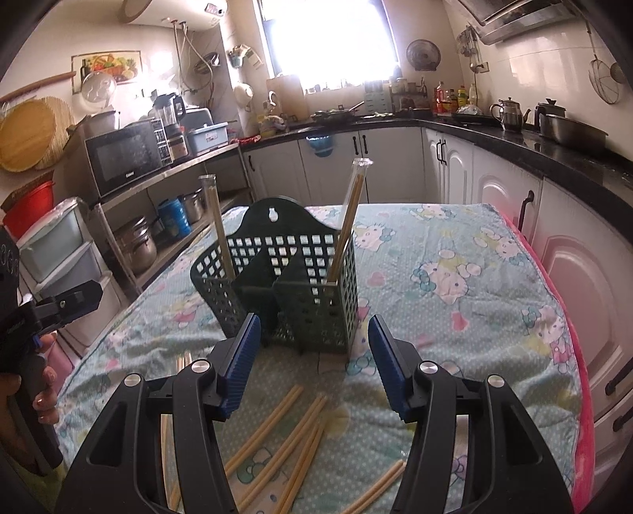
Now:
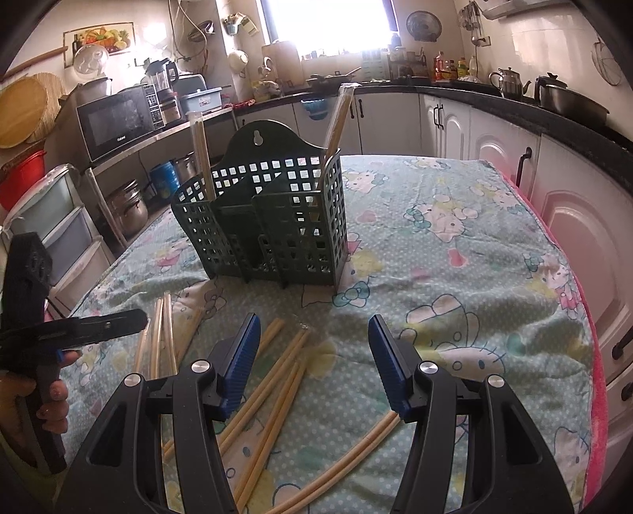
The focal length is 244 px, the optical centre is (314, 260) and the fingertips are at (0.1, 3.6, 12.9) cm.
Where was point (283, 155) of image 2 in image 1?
[298, 232]
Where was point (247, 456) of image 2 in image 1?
[274, 501]
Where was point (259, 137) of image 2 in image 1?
[274, 213]
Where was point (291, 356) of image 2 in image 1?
[311, 419]
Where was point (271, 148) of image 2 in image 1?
[287, 224]
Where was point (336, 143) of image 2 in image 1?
[350, 226]
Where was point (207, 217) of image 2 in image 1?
[227, 292]
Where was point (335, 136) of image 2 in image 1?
[349, 216]
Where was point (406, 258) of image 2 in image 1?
[413, 325]
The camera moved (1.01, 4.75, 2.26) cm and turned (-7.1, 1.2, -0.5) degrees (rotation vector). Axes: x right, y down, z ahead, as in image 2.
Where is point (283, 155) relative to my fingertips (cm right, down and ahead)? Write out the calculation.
Same point in image 1: (298, 232)
Lens distortion: too large to triangulate
Depth by eye ≈ 24.0 cm
Right of the camera ≈ -3.3 cm
Down from the camera ≈ -11.2 cm
Offset = (right, down, depth) − fingertips = (-3.3, -11.2, 24.0) − (0.1, 3.6, 12.9) = (-3.4, -14.8, 11.1) cm
Between the fingers? no
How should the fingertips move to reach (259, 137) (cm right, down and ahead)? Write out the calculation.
Same point in image 1: (274, 213)
Lens distortion: too large to triangulate
Depth by eye ≈ 23.3 cm
Right of the camera ≈ -5.9 cm
Down from the camera ≈ -13.3 cm
Offset = (right, down, depth) − fingertips = (-5.9, -13.3, 23.3) − (0.1, 3.6, 12.9) = (-6.0, -16.9, 10.4) cm
Between the fingers? no
